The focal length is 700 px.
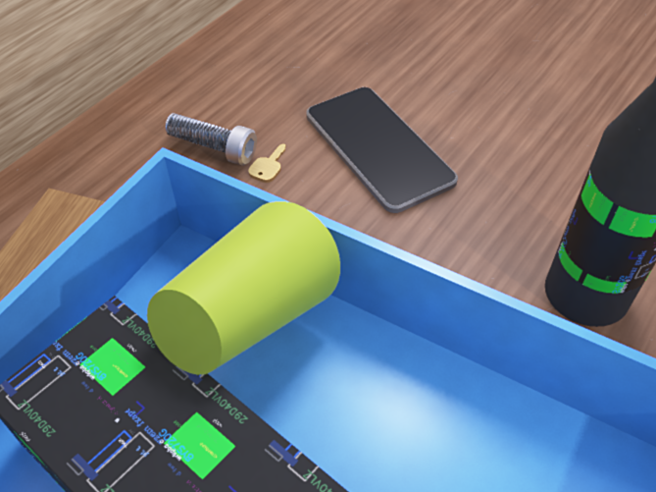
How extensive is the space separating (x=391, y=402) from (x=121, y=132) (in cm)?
34.7

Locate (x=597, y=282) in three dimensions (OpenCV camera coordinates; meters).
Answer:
(0.174, 0.023, 0.456)

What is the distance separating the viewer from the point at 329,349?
0.476 metres

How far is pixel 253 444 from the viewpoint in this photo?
0.369 metres

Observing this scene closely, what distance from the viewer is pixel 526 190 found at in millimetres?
576

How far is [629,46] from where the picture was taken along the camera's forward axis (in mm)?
700

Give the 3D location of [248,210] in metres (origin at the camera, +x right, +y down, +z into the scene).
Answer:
(-0.055, -0.024, 0.485)

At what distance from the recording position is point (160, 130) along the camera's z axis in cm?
62.5

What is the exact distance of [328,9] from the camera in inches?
29.33

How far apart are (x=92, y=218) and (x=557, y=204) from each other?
35.3 centimetres

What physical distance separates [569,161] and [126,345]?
0.394 meters

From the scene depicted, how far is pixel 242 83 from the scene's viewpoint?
666 millimetres

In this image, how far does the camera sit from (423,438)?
435 millimetres

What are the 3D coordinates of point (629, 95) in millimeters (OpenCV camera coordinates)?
(275, -137, 652)

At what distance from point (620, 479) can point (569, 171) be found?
0.265 meters

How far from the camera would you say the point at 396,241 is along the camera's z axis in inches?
21.33

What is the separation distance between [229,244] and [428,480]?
0.184 m
